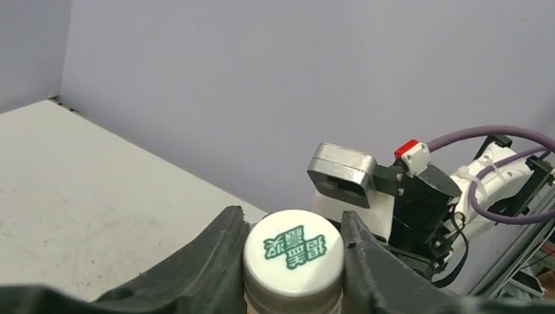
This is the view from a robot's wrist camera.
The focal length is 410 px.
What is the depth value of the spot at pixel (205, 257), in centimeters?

Roughly 9.7 cm.

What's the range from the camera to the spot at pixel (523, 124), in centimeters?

Close to 73.3 cm.

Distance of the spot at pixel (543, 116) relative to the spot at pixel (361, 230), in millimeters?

~768 mm

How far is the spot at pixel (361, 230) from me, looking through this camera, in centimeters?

It's 11.6 cm away.

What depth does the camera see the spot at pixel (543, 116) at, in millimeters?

About 719 mm.

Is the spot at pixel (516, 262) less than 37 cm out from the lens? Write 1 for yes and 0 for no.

0

